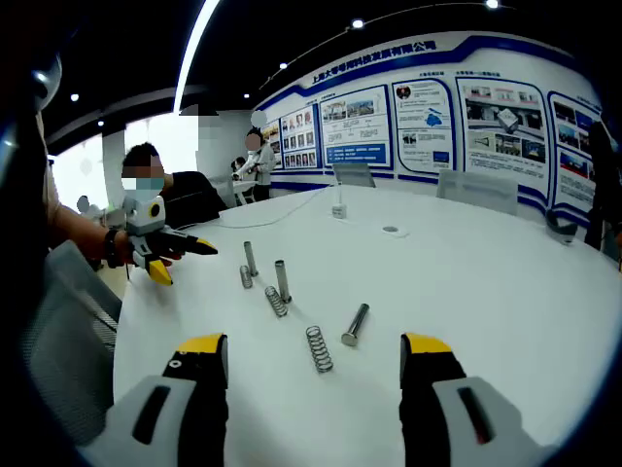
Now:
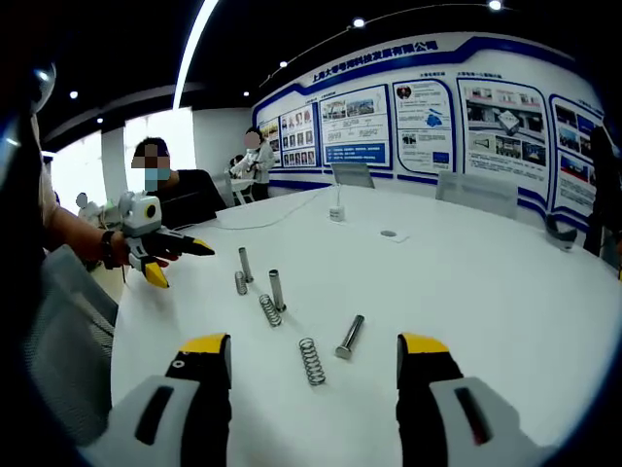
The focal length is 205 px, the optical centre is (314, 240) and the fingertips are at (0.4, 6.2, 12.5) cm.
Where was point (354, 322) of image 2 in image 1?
[359, 310]
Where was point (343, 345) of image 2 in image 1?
[349, 332]
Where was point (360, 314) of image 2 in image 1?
[365, 303]
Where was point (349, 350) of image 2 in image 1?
[355, 337]
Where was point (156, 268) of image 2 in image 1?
[161, 265]
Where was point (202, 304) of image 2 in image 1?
[206, 299]
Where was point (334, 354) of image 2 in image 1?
[340, 341]
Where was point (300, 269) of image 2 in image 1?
[304, 263]
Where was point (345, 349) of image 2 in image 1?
[351, 336]
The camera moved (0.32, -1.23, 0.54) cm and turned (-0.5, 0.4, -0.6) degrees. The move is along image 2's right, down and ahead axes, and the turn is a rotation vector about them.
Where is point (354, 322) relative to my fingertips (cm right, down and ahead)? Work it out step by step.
In image 1: (359, 310)
Lens distortion: too large to triangulate
Depth ≈ 21.4 cm
Right of the camera ≈ 4.4 cm
Down from the camera ≈ 9.2 cm
Offset = (right, down, depth) - fingertips = (4.4, 9.2, 21.4) - (0.4, 6.2, 12.5) = (4.0, 3.0, 8.9) cm
Would the fingertips close on that exact spot? no
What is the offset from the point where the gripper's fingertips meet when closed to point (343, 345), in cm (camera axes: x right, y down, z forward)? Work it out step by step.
In image 1: (349, 332)
Lens distortion: too large to triangulate
Depth ≈ 18.2 cm
Right of the camera ≈ 2.9 cm
Down from the camera ≈ 10.4 cm
Offset = (right, down, depth) - fingertips = (2.9, 10.4, 18.2) - (0.4, 6.2, 12.5) = (2.5, 4.2, 5.7) cm
Would the fingertips close on that exact spot? no
